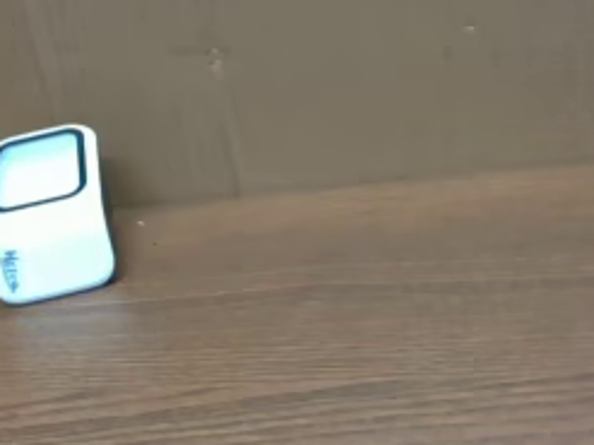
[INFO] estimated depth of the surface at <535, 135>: 23.7 inches
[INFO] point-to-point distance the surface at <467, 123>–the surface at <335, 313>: 8.4 inches
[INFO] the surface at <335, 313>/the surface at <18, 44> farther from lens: The surface at <18, 44>
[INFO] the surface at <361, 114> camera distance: 24.2 inches
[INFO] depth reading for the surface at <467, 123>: 23.8 inches
